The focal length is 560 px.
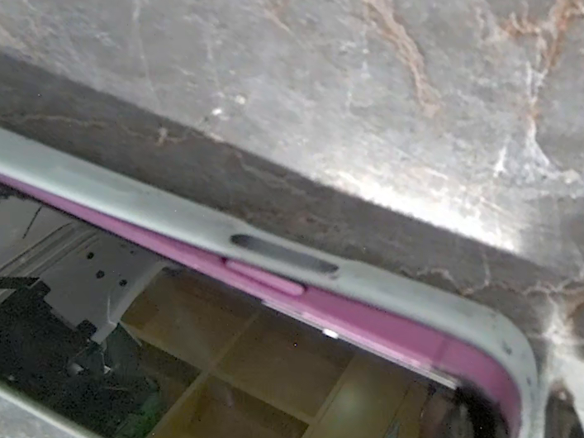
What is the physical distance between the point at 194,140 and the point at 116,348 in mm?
55

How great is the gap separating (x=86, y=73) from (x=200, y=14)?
0.035 metres

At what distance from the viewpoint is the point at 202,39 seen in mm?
118

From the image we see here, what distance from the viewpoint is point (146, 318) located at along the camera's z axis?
152mm

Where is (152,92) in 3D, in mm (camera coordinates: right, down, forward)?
(-26, -25, 131)

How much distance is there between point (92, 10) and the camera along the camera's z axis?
0.429ft

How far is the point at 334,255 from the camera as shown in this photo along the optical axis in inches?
4.80

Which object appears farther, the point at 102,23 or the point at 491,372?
the point at 102,23

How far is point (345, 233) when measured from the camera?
0.387 ft

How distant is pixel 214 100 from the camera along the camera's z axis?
12.3cm

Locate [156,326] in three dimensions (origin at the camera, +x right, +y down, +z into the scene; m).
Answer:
(-0.027, 0.021, 0.151)

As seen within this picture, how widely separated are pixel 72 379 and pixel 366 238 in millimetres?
91

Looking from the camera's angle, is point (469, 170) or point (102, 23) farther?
point (102, 23)

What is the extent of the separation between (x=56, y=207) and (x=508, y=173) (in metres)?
0.096

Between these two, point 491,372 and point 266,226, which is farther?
point 266,226

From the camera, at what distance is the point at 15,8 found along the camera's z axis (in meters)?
0.143

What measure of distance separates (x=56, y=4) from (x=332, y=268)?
0.254 ft

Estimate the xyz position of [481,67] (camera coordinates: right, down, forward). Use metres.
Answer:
(0.030, -0.023, 0.087)

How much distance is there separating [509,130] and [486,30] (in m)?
0.016

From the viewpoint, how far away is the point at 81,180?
0.135 meters

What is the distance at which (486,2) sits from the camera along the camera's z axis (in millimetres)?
82
